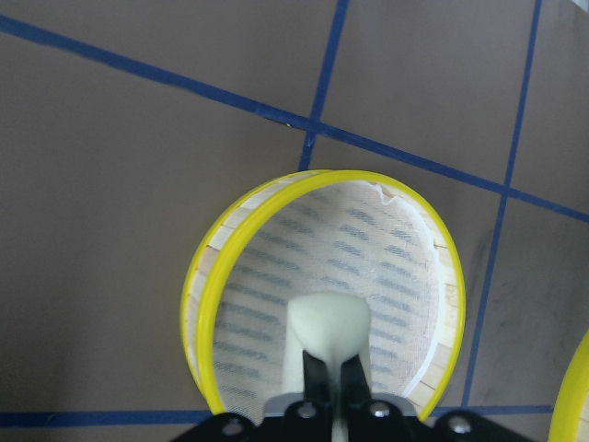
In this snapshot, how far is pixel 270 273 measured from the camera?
313 mm

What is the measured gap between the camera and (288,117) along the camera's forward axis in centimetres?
34.1

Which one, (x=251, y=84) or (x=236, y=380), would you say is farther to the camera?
(x=251, y=84)

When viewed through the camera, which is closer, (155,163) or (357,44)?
(155,163)

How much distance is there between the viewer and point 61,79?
270 mm

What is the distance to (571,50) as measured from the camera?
1.629ft

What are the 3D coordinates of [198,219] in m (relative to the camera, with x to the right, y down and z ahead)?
(-0.074, 0.000, 0.314)

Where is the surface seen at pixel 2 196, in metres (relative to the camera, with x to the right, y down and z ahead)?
(-0.182, -0.014, 0.260)

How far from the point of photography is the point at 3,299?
0.26 meters

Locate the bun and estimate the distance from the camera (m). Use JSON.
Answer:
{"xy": [329, 326], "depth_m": 0.153}

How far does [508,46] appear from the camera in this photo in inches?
17.64

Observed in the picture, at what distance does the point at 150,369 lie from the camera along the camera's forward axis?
1.000 ft

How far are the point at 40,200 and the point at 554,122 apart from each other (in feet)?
1.70

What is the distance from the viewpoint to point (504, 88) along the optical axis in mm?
450

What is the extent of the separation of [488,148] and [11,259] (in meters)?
0.43

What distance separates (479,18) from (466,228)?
0.696 ft

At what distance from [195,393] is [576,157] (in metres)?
0.50

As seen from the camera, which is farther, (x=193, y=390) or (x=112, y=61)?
(x=193, y=390)
